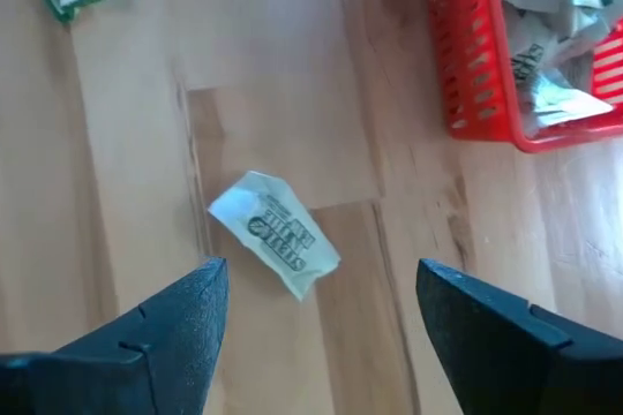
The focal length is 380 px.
If the gripper moved straight forward, would it pass the white packet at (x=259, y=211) at a distance of more than 5 cm?
=> No
Would translating the red basket at (x=468, y=32) in the image's +x direction increase its horizontal distance from the gripper?
=> Yes
What vertical direction in the picture is the red basket at (x=468, y=32) from the white packet, up or down?
=> Up
